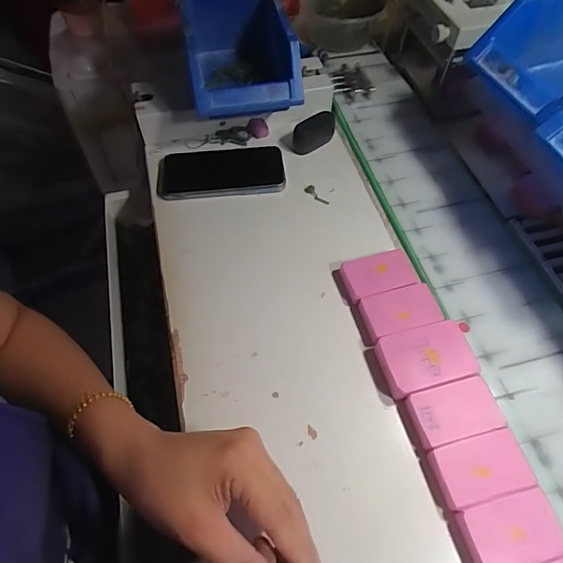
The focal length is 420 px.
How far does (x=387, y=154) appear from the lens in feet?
1.724

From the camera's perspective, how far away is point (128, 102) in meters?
0.747

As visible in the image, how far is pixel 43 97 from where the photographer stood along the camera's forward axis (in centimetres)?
102.9

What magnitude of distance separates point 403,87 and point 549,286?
0.336 meters

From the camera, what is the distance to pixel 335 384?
0.384 m

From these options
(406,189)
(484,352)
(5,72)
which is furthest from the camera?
(5,72)

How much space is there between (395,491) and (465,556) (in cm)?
6.2

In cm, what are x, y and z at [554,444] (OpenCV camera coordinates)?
(22.4, 13.4, 35.1)

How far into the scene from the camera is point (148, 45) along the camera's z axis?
0.715 metres

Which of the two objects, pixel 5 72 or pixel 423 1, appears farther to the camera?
pixel 5 72

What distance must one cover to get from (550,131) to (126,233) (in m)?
0.500

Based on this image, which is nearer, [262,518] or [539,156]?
[262,518]

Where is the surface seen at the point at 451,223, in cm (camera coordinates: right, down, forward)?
(19.1, -6.6, 47.4)

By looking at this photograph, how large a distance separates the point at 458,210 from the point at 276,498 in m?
0.372

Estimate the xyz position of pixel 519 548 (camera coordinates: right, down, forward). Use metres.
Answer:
(0.169, 0.189, 0.305)

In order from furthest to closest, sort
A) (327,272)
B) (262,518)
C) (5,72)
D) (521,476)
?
(5,72) → (327,272) → (521,476) → (262,518)

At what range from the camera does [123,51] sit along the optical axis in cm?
77.0

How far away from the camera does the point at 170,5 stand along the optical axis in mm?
632

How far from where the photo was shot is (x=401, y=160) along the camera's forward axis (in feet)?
1.701

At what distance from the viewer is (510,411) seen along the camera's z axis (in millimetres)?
364

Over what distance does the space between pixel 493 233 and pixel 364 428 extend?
266 millimetres

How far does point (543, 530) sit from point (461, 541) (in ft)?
0.188

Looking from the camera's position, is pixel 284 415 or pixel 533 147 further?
pixel 533 147
